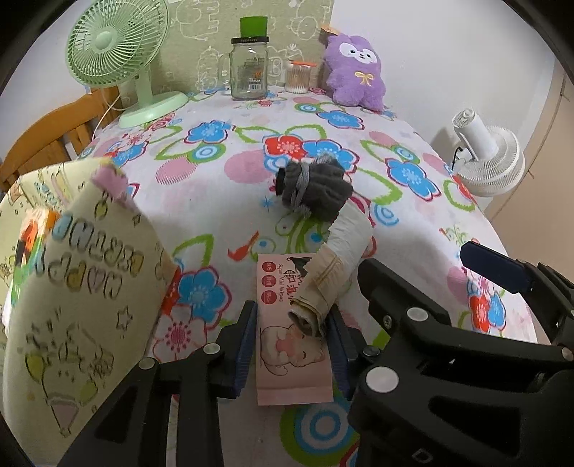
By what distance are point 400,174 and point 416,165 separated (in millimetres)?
57

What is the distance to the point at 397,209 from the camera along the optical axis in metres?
0.204

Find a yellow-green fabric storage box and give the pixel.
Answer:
[72, 273]

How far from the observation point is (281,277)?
0.131 meters

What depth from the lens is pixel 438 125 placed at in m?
0.547

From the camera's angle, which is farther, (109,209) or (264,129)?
(264,129)

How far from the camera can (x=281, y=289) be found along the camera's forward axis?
127mm

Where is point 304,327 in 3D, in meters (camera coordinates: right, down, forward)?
(0.008, 0.040, 0.112)

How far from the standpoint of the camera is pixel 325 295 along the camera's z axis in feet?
0.354

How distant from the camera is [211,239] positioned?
0.552 feet

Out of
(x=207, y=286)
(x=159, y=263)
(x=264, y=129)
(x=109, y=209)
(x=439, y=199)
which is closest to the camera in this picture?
(x=109, y=209)

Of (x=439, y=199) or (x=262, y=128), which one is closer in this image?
(x=439, y=199)

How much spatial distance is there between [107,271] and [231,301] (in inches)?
3.29

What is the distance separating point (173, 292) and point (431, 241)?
23.0 centimetres

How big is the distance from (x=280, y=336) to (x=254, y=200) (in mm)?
127

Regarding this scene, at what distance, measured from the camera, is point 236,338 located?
0.085 meters

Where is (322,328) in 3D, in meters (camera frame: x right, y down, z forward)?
(0.017, 0.040, 0.107)

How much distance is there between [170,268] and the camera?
0.456 ft
